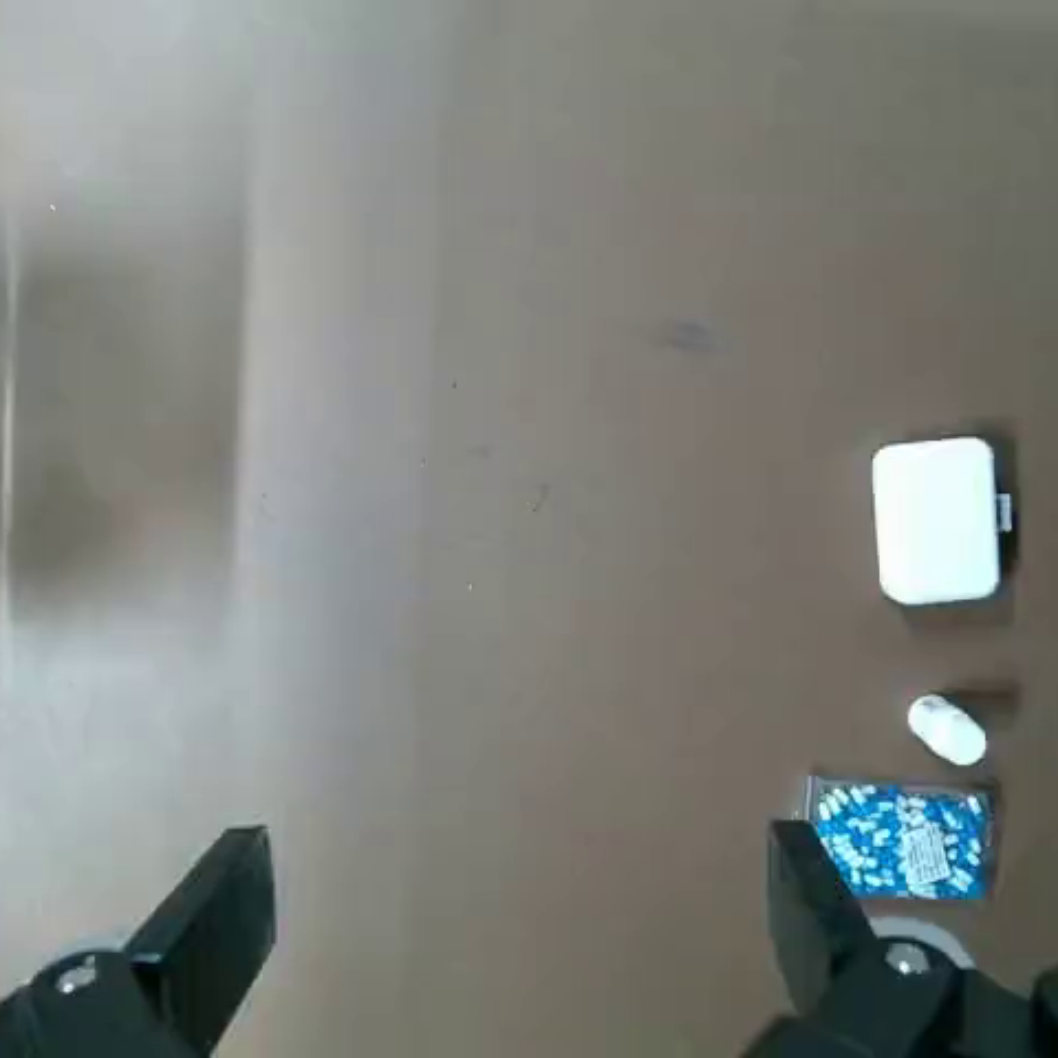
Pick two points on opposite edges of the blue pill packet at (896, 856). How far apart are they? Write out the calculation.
Actual size: about 8.2 cm
Opposite edges: (894, 898), (902, 786)
Apparent size = sqrt((902 - 894)^2 + (898 - 786)^2) = 112 px
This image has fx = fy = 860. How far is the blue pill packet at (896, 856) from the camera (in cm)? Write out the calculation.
Depth = focal length * actual size / apparent size = 860 * 8.2 / 112 = 63.0 cm
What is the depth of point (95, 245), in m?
0.582
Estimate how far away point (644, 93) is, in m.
0.571
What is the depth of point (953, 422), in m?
0.593
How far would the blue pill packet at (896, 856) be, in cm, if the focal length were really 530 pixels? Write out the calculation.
Depth = focal length * actual size / apparent size = 530 * 8.2 / 112 = 38.8 cm
